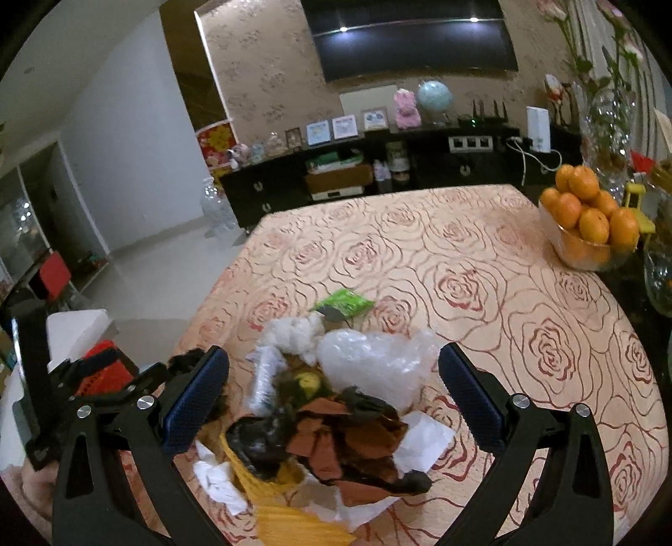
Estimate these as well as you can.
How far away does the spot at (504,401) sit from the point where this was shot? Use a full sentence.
The image puts the spot at (504,401) at a depth of 6.5 cm.
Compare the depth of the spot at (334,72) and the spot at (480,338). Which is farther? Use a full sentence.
Of the spot at (334,72) and the spot at (480,338), the more distant from the viewpoint is the spot at (334,72).
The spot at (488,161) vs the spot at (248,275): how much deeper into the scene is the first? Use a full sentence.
The distance from the camera to the spot at (488,161) minus the distance to the spot at (248,275) comes out to 56.8 cm.
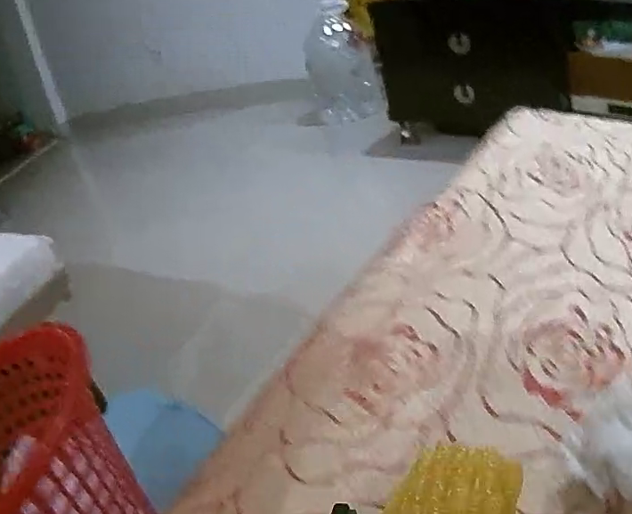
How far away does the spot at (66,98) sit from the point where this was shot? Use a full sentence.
The image puts the spot at (66,98) at a depth of 335.7 cm.
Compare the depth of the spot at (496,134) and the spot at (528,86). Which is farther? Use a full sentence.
Of the spot at (496,134) and the spot at (528,86), the more distant from the viewpoint is the spot at (528,86).
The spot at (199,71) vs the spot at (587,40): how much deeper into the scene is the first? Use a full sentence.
The distance from the camera to the spot at (199,71) minus the distance to the spot at (587,40) comes out to 139.2 cm.
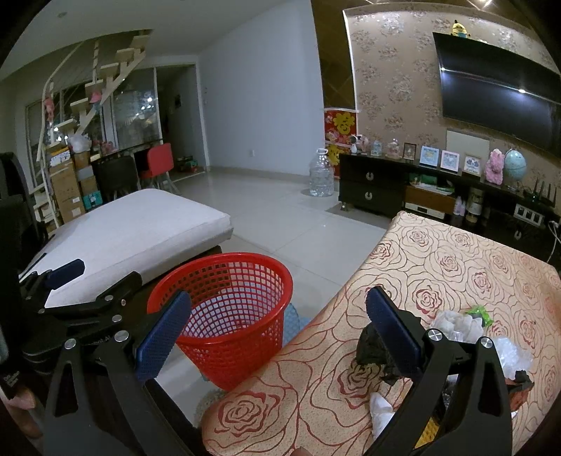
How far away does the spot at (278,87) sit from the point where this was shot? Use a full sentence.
The image puts the spot at (278,87) at a depth of 202.8 cm.
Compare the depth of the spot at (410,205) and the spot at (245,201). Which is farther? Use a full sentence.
Of the spot at (410,205) and the spot at (245,201), the more distant from the viewpoint is the spot at (245,201).
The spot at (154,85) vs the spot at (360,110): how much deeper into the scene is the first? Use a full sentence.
The distance from the camera to the spot at (154,85) minus the distance to the spot at (360,110) comes out to 90.6 cm.
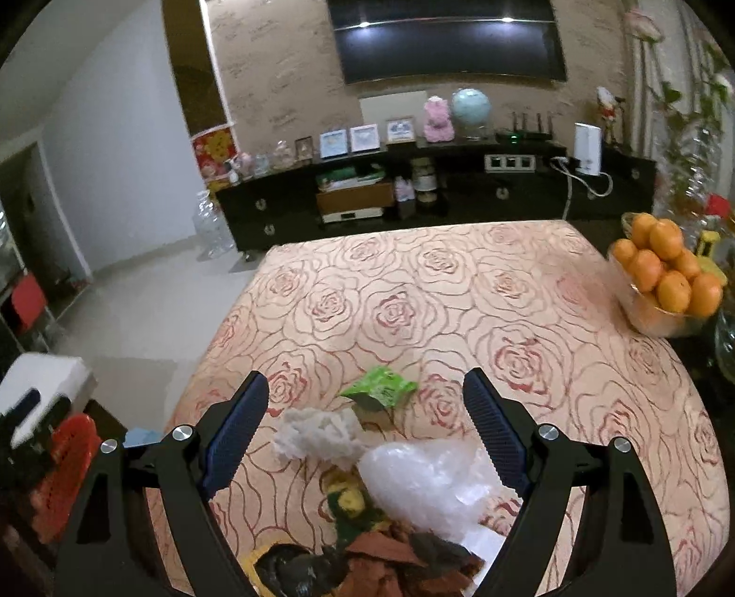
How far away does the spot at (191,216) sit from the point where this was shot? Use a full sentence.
The image puts the spot at (191,216) at a depth of 185.5 cm.
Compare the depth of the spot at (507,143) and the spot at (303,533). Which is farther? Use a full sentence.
Of the spot at (507,143) and the spot at (303,533), the more distant from the viewpoint is the spot at (507,143).
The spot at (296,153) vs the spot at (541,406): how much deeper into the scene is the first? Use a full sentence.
The distance from the camera to the spot at (296,153) minus the distance to the spot at (541,406) comes out to 100.8 cm.
